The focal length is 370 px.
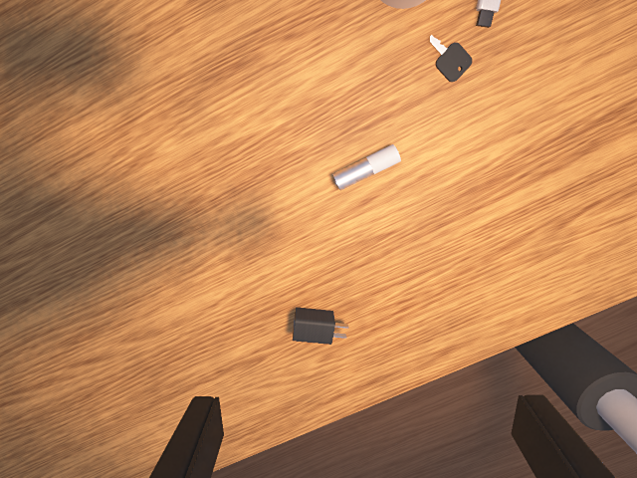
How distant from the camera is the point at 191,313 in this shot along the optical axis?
0.418 meters

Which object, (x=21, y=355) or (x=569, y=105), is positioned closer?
(x=569, y=105)

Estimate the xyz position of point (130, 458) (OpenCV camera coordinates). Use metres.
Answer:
(-0.244, 0.285, 0.484)

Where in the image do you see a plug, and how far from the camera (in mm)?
[316, 326], 395 mm

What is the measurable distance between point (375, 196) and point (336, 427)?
111.9 centimetres

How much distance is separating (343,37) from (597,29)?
23.2 cm

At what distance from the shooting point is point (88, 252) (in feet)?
1.282

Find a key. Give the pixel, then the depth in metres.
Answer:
(451, 59), 0.339 metres

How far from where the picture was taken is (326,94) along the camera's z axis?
1.144ft

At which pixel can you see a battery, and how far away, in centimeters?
(366, 167), 35.4 centimeters

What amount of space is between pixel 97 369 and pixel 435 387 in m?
1.074

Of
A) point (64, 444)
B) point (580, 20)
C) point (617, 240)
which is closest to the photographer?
point (580, 20)

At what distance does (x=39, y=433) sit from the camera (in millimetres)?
466

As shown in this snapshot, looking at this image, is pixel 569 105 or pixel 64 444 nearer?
pixel 569 105

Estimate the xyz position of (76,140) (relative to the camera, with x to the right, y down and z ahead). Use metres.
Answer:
(-0.230, -0.093, 0.354)

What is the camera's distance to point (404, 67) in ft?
1.127

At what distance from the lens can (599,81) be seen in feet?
1.161

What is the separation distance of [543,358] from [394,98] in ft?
1.399

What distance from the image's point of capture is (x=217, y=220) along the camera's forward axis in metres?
0.385

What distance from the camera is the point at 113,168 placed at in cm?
36.4
